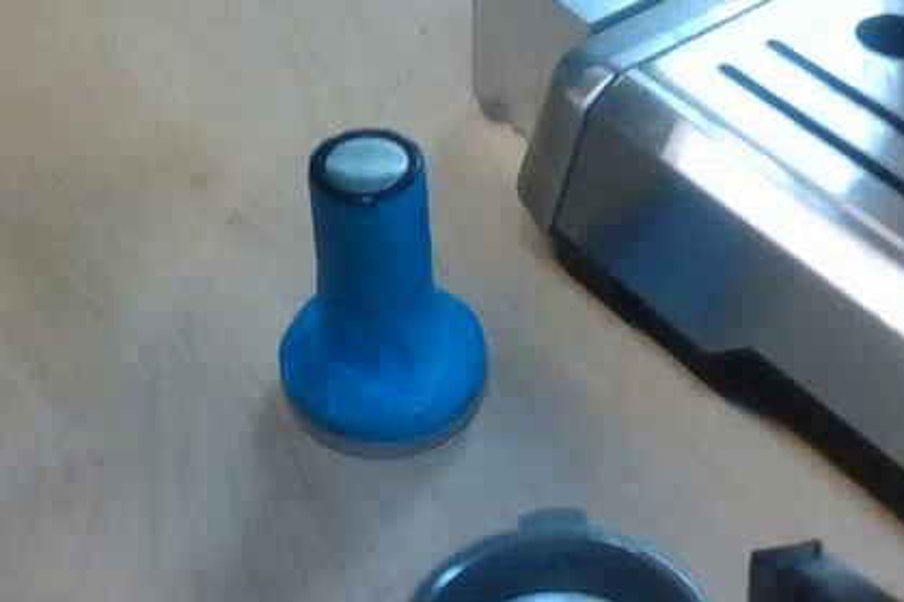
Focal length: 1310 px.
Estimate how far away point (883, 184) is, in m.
0.282
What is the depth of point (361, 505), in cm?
30.4
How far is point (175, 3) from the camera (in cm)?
44.6
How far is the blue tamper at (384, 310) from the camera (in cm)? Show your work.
Actual size: about 7.5 cm
Edges: (384, 130), (384, 452)
Size in pixels = 452 - 130 = 322 px
Distance from the camera = focal length * actual size / size in pixels = 1310 * 7.5 / 322 = 30.5 cm
